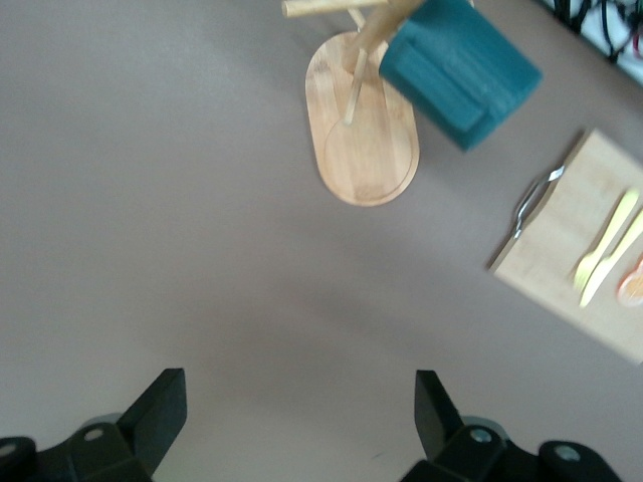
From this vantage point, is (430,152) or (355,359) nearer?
(430,152)

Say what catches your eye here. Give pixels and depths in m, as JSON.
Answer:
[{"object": "cup", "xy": [457, 70], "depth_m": 0.268}]

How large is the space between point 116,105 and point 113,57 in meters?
0.055

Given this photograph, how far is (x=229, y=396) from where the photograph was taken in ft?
1.944

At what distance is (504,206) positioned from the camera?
1.854 feet

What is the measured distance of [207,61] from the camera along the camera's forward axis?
476mm

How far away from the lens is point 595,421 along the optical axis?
0.685m

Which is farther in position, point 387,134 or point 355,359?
point 355,359

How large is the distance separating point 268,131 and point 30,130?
289mm

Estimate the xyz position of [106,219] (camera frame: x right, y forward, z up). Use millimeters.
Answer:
(-286, 508, 34)

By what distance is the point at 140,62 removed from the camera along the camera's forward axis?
46.8 centimetres

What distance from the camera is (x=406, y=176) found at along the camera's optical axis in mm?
528

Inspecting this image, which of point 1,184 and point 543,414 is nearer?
point 1,184

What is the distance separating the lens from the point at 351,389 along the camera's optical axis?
613 millimetres

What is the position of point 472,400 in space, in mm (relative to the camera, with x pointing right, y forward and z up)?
(246, 644, -258)

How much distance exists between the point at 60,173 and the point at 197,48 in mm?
233

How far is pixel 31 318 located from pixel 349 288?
0.441 meters

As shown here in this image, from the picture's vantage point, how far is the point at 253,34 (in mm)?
474
